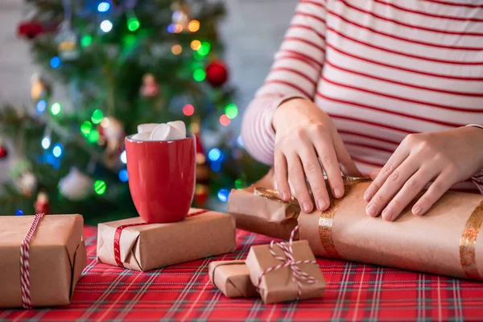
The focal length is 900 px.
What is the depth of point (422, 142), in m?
1.22
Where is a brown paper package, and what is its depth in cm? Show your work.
Location: (167, 241)
Edges: (97, 248), (234, 233)
Size in pixels = √((234 − 97)² + (248 − 233)²) = 138 px
Physical size ≈ 18.8 cm
Depth = focal length × physical size / size in pixels = 900 × 18.8 / 138 = 122.6 cm
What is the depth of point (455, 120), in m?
1.43
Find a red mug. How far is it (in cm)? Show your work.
Location: (162, 177)
Edges: (159, 141), (165, 222)
Size in pixels = √((165 − 159)² + (222 − 141)²) = 81 px
Physical size ≈ 11.1 cm
Depth = focal length × physical size / size in pixels = 900 × 11.1 / 81 = 123.3 cm
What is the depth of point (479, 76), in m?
1.42
